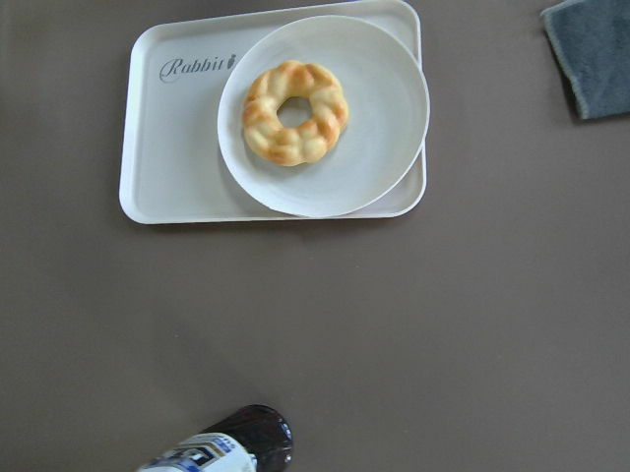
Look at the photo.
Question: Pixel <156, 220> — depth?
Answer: 456 millimeters or so.

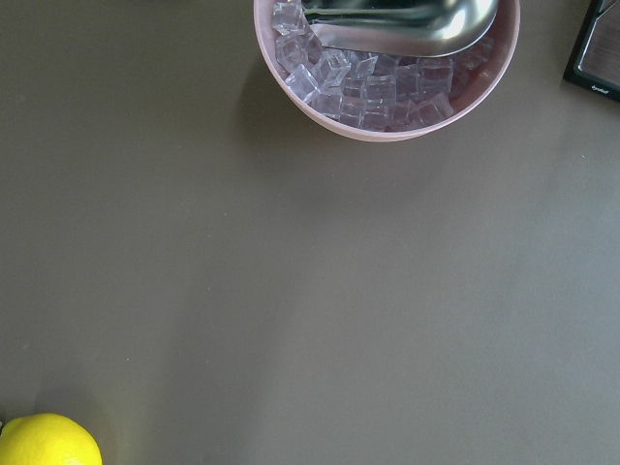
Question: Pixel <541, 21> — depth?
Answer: 431 millimeters or so.

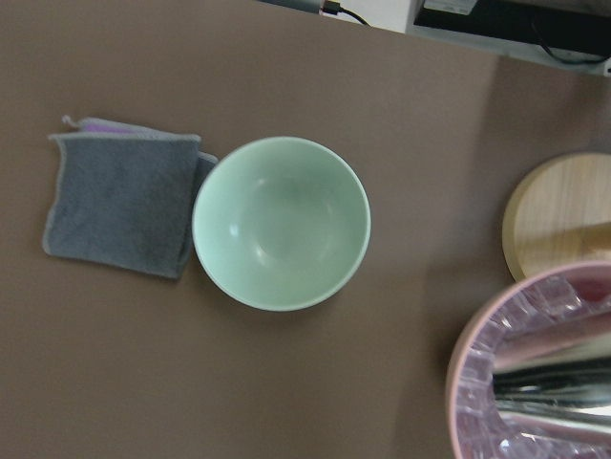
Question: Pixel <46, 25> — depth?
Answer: 427 millimeters or so.

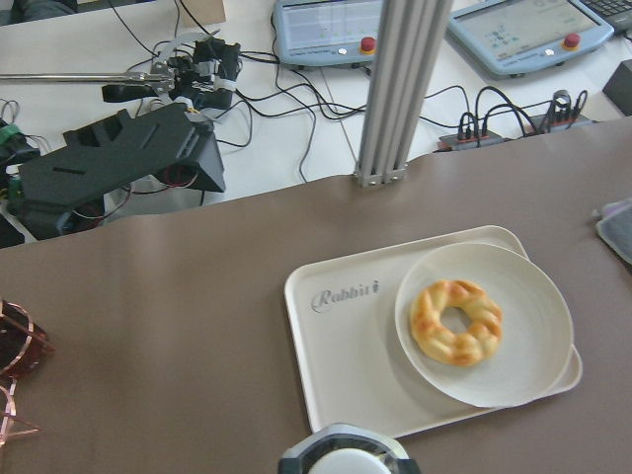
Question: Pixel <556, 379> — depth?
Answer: 491 millimeters or so.

